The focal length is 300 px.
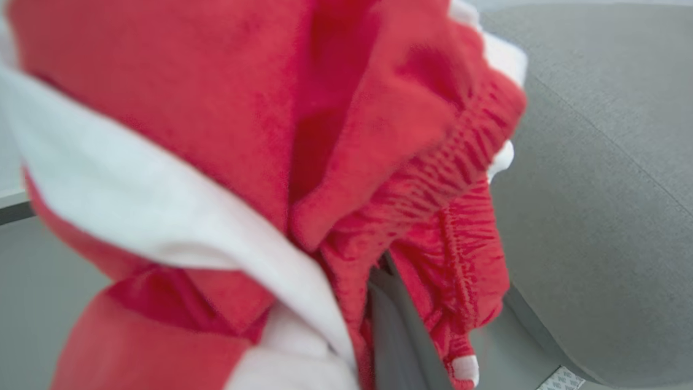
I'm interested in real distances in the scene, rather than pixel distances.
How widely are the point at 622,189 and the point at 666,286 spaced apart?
4.16 inches

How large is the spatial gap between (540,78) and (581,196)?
154 mm

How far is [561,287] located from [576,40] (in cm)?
32.7

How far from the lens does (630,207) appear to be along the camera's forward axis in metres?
0.31

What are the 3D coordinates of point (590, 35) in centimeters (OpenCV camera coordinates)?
(33.3, -21.9, 40.9)

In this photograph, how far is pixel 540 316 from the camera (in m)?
0.42

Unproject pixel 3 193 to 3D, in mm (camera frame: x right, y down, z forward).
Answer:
(-548, -4, 440)

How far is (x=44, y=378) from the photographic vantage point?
1.175 feet

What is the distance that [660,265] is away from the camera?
0.956 feet

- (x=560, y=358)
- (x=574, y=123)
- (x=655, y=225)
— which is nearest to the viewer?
(x=655, y=225)

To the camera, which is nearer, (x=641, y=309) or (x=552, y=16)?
(x=641, y=309)

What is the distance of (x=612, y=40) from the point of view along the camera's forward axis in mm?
404

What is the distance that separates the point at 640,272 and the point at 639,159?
0.12 meters

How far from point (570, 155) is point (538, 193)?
56 mm

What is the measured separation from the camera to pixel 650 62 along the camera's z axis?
1.241 ft

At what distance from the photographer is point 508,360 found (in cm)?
48.5

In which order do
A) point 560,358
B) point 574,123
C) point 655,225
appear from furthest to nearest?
1. point 560,358
2. point 574,123
3. point 655,225

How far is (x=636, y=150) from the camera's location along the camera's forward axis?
1.048 feet

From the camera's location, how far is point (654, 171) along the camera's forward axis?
1.009 feet

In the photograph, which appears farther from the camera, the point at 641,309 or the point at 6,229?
the point at 6,229

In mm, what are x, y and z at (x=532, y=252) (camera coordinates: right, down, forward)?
(251, 77, 403)

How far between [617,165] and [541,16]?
25.1cm

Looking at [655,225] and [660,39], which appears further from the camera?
[660,39]
